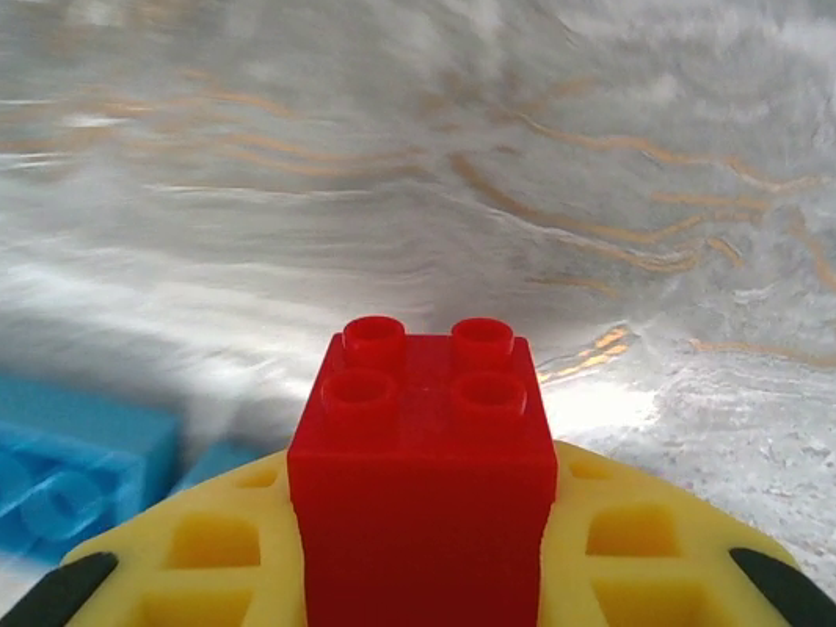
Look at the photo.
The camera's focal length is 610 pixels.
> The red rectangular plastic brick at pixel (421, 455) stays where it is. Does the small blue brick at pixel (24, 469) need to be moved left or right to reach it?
right
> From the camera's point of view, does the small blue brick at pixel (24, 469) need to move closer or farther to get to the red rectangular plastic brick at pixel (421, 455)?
closer
